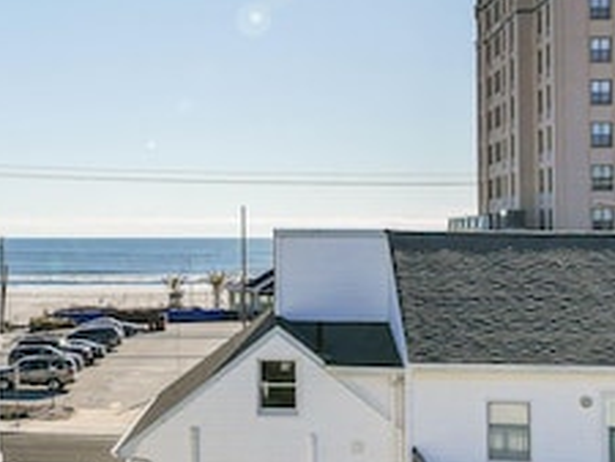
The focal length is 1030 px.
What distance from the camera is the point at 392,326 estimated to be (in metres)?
19.0

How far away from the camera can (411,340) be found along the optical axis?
17888 millimetres

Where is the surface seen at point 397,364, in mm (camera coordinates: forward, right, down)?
(17738, 1430, 2227)

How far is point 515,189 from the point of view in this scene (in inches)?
3030

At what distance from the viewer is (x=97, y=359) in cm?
5866

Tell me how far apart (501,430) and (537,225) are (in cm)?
5668

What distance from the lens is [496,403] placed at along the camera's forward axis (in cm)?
1782

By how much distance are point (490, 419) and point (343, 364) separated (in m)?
2.53

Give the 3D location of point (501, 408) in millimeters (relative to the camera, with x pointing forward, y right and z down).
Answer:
(17835, 3087, 2914)

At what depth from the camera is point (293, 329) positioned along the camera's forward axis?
18.9 m

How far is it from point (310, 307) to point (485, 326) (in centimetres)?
313

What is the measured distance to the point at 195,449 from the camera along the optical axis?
682 inches

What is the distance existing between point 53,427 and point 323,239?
2445 cm

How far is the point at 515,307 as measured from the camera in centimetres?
1884

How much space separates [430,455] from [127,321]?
199ft

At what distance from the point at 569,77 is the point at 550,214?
28.8 feet

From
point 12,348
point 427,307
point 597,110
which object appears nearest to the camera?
point 427,307

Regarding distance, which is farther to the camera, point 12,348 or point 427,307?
point 12,348

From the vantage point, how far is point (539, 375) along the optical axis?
17711 millimetres

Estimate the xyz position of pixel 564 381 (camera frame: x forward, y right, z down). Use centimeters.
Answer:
(1777, 405, 243)

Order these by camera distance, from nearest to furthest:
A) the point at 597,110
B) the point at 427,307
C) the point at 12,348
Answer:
1. the point at 427,307
2. the point at 12,348
3. the point at 597,110
